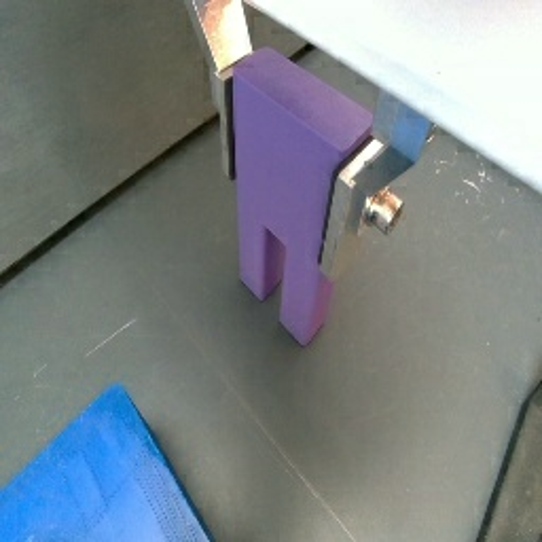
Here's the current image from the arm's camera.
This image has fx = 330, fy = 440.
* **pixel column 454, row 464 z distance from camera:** 0.160 m.
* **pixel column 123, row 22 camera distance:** 0.221 m.
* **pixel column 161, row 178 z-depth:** 0.241 m.
